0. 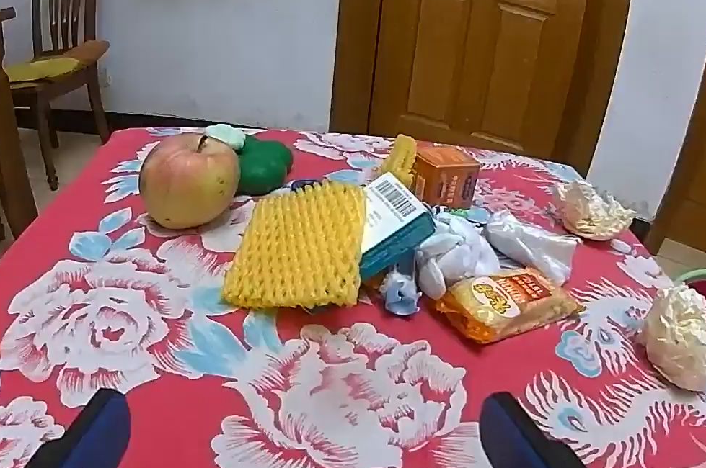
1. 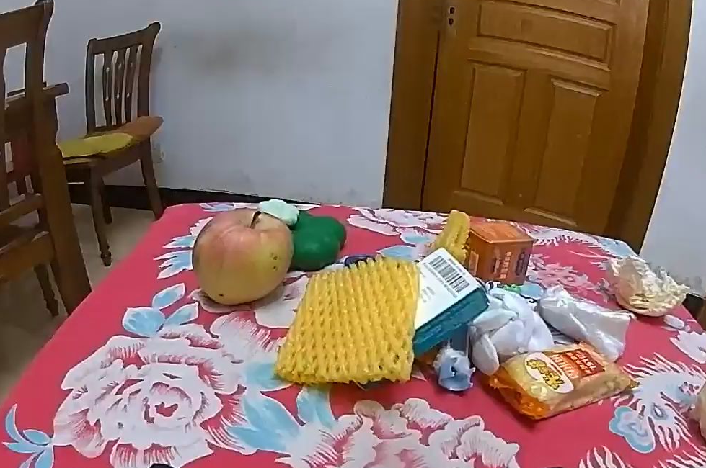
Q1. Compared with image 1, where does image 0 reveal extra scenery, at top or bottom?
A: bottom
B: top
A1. A: bottom

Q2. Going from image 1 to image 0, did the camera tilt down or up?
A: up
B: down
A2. B: down

